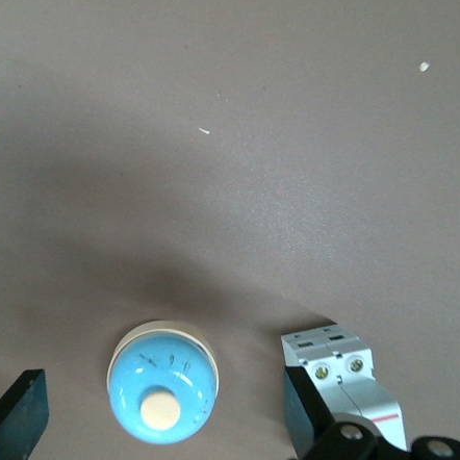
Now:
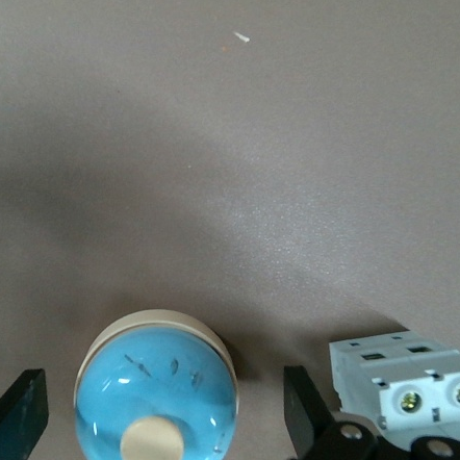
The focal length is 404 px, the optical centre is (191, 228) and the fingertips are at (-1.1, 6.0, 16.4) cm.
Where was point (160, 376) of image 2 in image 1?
[163, 365]
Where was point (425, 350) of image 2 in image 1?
[339, 338]
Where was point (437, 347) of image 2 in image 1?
[348, 335]
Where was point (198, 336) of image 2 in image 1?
[187, 338]
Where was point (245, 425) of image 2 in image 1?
[223, 395]
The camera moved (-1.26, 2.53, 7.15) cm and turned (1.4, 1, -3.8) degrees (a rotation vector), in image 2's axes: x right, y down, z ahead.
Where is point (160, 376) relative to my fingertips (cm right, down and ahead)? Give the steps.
In image 1: (163, 365)
Lens distortion: small
Corrected for the turn = (163, 365) rotated by (-1.4, -1, 3.8) degrees = (146, 374)
Disparity in x = 146 - 160 = -14 px
Pixels from centre = 146 - 191 = -45 px
Depth = (focal length * move right - pixels from centre * move ahead) / disparity = (404 * (-1.26) - (-45) * 7.15) / (-14) = (-509.04 - (-321.75)) / (-14) = -187.29 / (-14) = 13.4 cm
Right of the camera = (x - centre x) * depth / focal length = (160 - 191) * 13.4 / 404 = -1.0 cm
Down from the camera = (y - centre y) * depth / focal length = (376 - 228) * 13.4 / 404 = 4.9 cm
Offset = (right, down, depth) - fingertips = (-1.0, 4.9, 13.4) - (-1.1, 6.0, 16.4) = (0.1, -1.1, -3.0) cm
Between the fingers? maybe
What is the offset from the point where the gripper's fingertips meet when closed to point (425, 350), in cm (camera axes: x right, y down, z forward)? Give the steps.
In image 1: (339, 338)
Lens distortion: small
Corrected for the turn = (339, 338) rotated by (-1.4, -1, 3.8) degrees = (324, 357)
Disparity in x = 324 - 425 = -101 px
Pixels from centre = 324 - 191 = 133 px
Depth = (focal length * move right - pixels from centre * move ahead) / disparity = (404 * (-1.26) - 133 * 7.15) / (-101) = (-509.04 - 950.95) / (-101) = -1459.99 / (-101) = 14.5 cm
Right of the camera = (x - centre x) * depth / focal length = (425 - 191) * 14.5 / 404 = 8.4 cm
Down from the camera = (y - centre y) * depth / focal length = (350 - 228) * 14.5 / 404 = 4.4 cm
Offset = (right, down, depth) - fingertips = (8.4, 4.4, 14.5) - (-1.1, 6.0, 16.4) = (9.5, -1.6, -1.9) cm
Between the fingers? no
